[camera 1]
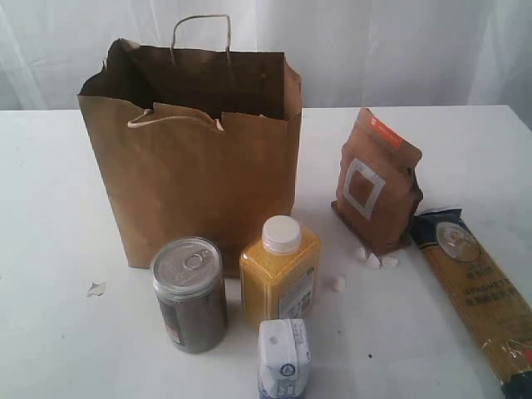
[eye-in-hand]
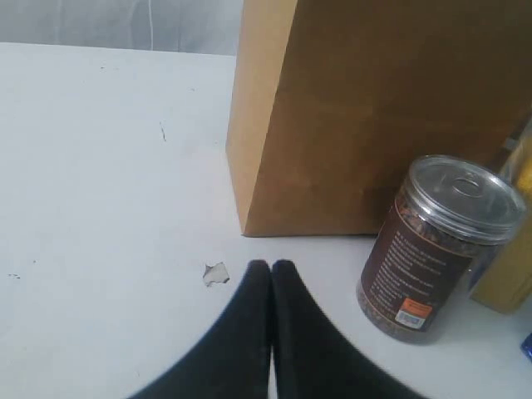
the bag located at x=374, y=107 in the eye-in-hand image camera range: 291 mm
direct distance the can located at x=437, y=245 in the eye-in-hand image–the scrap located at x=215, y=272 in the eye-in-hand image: 166 mm
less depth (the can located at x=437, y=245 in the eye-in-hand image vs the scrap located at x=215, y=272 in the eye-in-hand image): the can
